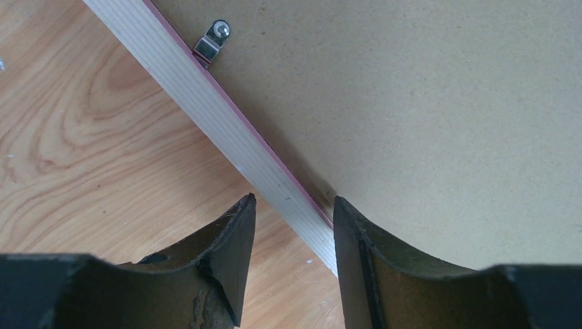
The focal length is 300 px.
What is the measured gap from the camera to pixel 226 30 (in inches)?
4.54

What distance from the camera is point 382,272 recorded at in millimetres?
68

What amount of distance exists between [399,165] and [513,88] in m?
0.062

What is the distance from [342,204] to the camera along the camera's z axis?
12.9 centimetres

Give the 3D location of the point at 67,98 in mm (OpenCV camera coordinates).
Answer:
(-98, -30, 125)

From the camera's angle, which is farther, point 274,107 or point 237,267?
point 274,107

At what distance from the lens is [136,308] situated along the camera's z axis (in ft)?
0.140

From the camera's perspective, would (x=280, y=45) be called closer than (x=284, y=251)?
Yes

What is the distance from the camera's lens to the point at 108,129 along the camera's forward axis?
133 mm

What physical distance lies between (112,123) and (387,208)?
143mm

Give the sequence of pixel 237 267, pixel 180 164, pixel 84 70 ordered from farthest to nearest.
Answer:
1. pixel 180 164
2. pixel 84 70
3. pixel 237 267

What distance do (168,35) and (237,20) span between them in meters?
0.028

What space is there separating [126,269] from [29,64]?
0.128 metres

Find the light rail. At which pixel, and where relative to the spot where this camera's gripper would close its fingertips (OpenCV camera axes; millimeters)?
(206, 103), offset (-34, -43, -34)

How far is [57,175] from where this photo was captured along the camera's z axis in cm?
14.0

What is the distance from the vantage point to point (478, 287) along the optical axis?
39 millimetres

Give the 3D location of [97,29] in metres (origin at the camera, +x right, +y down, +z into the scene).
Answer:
(-0.078, -0.055, 0.115)

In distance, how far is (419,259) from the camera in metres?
0.076
